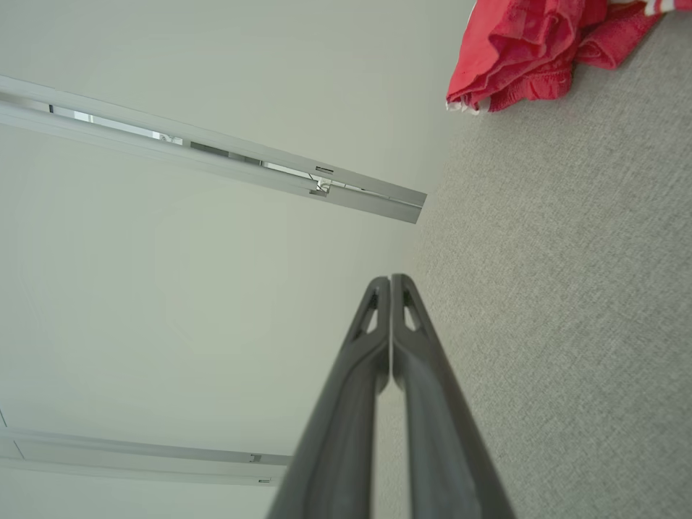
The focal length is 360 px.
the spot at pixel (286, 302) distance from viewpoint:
90.9 centimetres
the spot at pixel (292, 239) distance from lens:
81.3 centimetres
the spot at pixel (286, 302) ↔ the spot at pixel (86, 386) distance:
62.0 centimetres
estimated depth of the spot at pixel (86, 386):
102.3 centimetres
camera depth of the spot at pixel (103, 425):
108.8 centimetres
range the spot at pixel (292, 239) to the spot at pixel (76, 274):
50.5 centimetres
